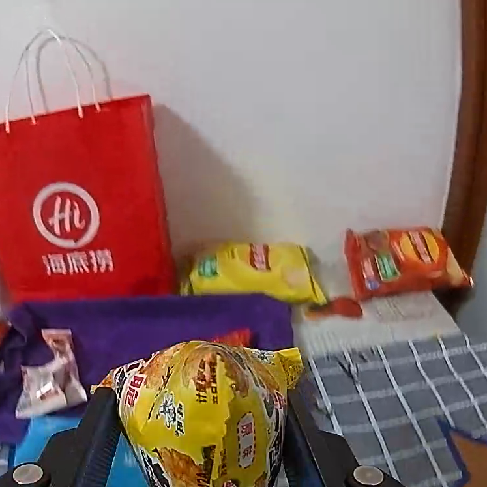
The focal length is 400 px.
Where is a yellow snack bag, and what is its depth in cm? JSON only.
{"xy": [279, 271], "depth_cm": 53.0}
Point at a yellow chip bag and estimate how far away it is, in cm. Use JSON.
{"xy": [199, 409], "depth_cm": 7.9}
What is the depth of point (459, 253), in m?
0.572
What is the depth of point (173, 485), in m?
0.078
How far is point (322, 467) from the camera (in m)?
0.078
